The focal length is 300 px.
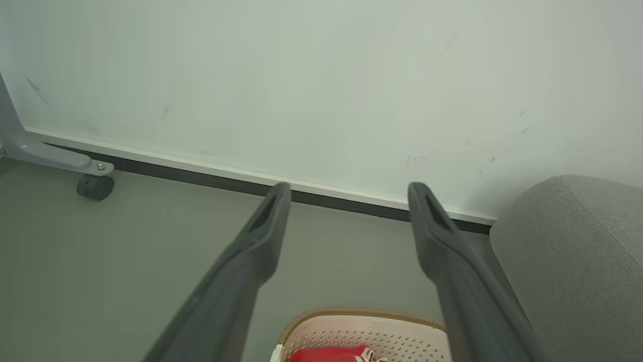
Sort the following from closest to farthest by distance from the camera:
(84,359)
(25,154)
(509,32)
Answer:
(84,359)
(509,32)
(25,154)

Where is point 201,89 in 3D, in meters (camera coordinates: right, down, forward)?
(-0.240, -0.185, 0.612)

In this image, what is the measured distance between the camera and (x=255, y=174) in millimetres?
726

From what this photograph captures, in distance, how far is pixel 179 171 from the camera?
72.3 cm

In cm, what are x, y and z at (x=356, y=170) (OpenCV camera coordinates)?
(8.9, -2.6, 71.9)

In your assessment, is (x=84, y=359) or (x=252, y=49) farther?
(x=252, y=49)

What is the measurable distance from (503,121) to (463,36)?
22.2 centimetres

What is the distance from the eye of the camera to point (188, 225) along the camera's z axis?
0.659 m

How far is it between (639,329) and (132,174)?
994 millimetres

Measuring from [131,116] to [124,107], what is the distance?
0.021m

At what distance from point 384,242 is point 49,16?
82.5 cm

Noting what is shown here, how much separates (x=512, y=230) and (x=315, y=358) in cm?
48.8

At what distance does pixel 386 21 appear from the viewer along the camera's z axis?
0.522m

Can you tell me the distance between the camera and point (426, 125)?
25.26 inches

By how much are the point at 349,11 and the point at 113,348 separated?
0.672 meters

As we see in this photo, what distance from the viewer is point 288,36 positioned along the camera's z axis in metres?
0.547

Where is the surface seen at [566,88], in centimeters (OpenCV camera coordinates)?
(52.8, -20.0, 57.3)

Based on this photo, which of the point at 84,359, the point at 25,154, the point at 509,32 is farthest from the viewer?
the point at 25,154

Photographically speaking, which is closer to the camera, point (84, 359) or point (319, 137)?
point (84, 359)

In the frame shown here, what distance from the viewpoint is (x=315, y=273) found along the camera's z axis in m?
0.638

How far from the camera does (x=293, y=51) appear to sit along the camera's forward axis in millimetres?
562

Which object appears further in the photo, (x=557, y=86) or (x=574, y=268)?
(x=557, y=86)

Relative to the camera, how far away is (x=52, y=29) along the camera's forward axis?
0.551 m
